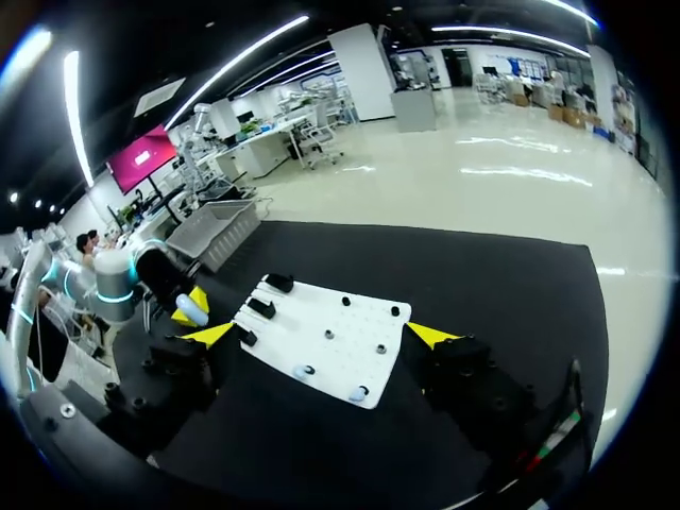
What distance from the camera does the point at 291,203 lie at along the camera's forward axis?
2.569m

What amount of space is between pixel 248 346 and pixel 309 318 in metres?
0.118

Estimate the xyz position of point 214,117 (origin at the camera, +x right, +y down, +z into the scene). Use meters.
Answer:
(-3.585, -4.146, 5.572)

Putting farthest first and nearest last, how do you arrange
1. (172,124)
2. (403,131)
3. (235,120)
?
(235,120), (172,124), (403,131)

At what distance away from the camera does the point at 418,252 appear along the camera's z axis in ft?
1.243

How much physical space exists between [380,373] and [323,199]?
226.5cm

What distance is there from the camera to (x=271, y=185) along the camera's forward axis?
10.875 feet

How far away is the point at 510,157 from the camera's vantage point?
1.885 metres

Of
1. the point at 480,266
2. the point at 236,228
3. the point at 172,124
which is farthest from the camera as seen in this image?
the point at 172,124

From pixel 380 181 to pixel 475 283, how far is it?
218.3 cm

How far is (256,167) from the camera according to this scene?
150.09 inches

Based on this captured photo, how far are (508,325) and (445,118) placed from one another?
4.777 m

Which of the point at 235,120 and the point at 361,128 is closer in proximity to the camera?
the point at 361,128

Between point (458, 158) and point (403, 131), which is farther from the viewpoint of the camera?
point (403, 131)

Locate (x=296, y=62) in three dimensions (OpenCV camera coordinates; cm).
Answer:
(-82.6, -505.0, 449.8)

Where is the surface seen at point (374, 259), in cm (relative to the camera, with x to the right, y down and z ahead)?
(8.5, 2.1, 40.1)

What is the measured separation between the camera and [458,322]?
25.9cm

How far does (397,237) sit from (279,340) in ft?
0.941

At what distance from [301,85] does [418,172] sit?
533.4 cm

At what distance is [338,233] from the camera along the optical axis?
497 millimetres

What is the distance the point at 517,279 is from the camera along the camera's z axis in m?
0.259

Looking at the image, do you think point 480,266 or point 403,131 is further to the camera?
point 403,131

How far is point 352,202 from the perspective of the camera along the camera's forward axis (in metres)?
2.149
